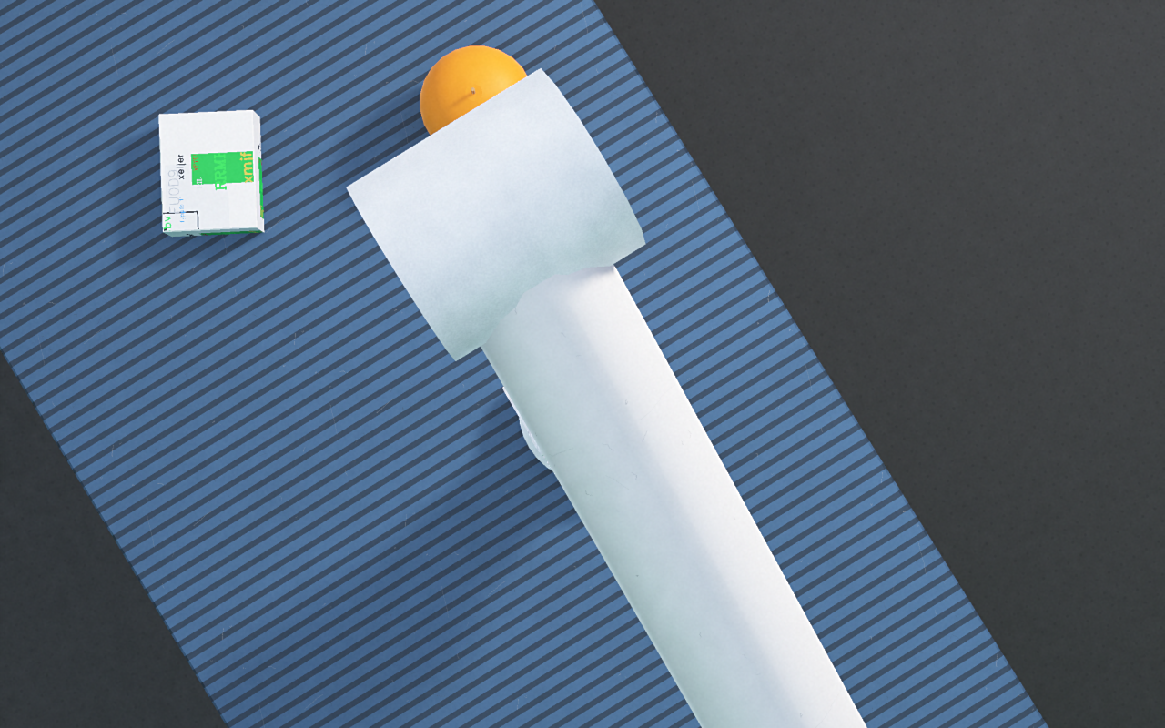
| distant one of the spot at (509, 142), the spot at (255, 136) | the spot at (255, 136) |
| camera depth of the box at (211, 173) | 1.20 m |
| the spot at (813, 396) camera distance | 1.22 m |
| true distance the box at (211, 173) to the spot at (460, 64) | 0.20 m |
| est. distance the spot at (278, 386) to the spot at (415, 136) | 0.21 m |
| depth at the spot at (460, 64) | 1.16 m |
